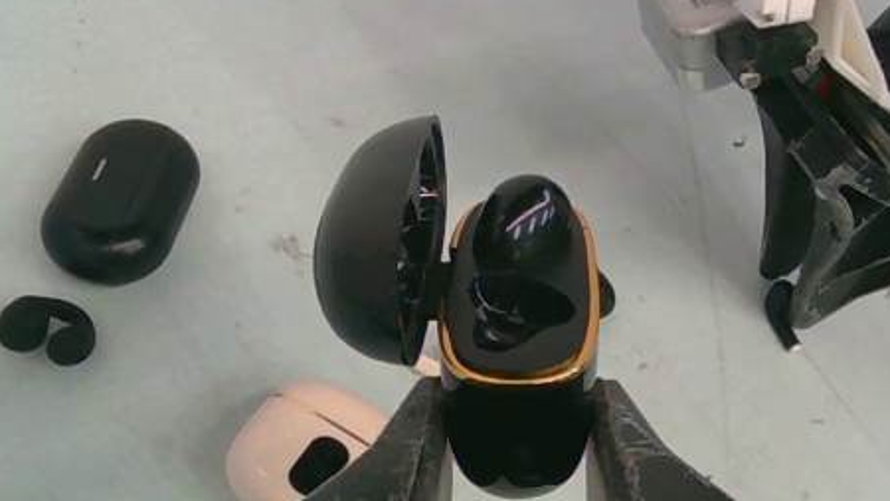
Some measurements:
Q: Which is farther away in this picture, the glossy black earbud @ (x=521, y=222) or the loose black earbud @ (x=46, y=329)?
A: the loose black earbud
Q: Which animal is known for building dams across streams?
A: Beavers are known for building dams across streams.
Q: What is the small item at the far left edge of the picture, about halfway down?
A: It is a black wireless earbud.
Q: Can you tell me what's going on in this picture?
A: Your gripper is holding an open black case with gold trim above a pale surface, where other small cases and earbuds lie, while another robot gripper is at the right.
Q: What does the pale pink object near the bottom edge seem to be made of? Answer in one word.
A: Plastic
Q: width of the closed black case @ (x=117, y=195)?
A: 3.9 centimetres
